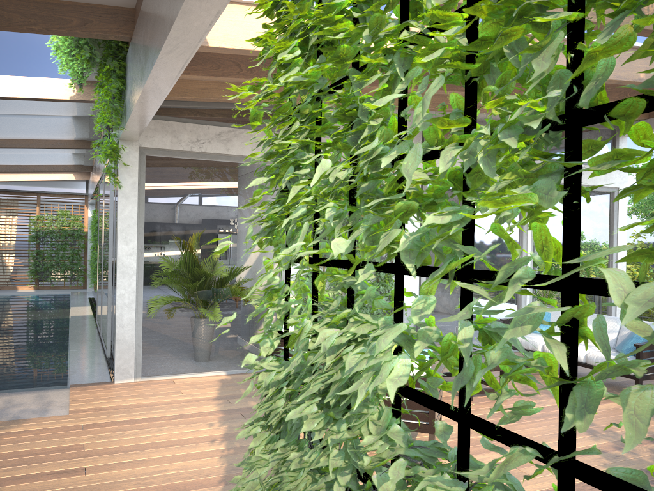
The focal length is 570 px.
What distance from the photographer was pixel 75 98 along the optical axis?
7287 mm

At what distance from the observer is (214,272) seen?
6.80 metres

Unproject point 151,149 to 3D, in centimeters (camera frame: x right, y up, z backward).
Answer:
(-200, 109, -645)

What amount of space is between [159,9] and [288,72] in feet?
8.35

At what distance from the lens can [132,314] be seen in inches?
251

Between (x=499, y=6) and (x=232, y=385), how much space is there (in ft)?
19.7

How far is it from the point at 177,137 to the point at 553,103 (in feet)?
20.6

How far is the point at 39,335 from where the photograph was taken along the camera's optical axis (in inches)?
386

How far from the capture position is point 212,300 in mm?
6796

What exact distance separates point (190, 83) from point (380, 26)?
5472mm

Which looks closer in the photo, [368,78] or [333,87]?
[368,78]

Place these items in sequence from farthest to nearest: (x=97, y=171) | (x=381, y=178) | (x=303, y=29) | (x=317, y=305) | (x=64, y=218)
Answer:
1. (x=64, y=218)
2. (x=97, y=171)
3. (x=303, y=29)
4. (x=317, y=305)
5. (x=381, y=178)

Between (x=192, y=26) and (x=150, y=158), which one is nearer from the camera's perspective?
(x=192, y=26)

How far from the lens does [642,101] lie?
590 mm

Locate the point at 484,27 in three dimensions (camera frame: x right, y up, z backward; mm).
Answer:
(239, 331, -861)

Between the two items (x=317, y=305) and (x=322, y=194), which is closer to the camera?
(x=322, y=194)

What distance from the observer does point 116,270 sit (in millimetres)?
6344

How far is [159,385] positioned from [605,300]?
289 inches

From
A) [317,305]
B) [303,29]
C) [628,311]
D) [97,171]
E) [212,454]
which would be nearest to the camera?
[628,311]

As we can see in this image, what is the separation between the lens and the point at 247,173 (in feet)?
22.8

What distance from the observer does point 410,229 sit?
791 cm

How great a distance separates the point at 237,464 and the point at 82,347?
25.3 ft

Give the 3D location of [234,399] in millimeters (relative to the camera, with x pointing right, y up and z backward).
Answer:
(-939, -1564, -5765)
